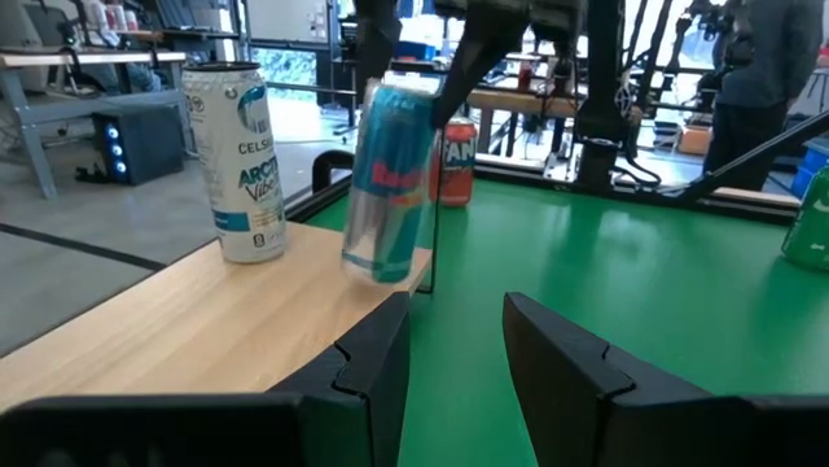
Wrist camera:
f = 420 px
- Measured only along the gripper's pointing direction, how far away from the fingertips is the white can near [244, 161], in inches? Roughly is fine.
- 9in
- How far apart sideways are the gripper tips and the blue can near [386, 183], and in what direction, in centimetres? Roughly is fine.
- 3cm left
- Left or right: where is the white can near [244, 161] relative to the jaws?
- left
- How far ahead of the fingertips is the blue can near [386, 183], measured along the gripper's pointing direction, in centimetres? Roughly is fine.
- 18cm
